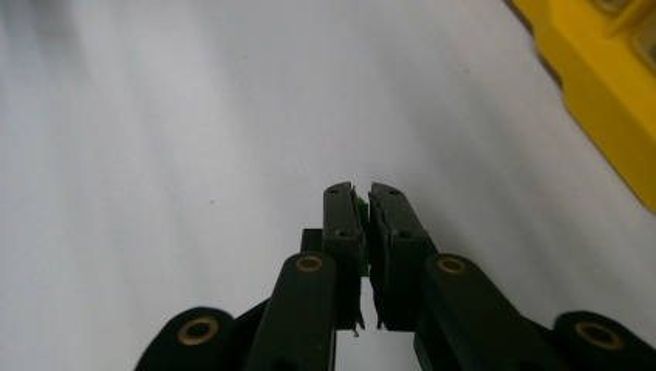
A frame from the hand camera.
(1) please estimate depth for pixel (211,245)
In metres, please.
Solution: 0.144 metres.
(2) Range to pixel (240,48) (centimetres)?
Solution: 16.8 centimetres.
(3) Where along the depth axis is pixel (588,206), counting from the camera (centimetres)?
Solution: 12.6 centimetres.
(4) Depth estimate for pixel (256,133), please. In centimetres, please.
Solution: 15.4 centimetres.
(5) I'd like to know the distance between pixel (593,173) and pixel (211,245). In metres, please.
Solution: 0.156 metres.
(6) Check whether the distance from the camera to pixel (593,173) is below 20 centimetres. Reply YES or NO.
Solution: YES.
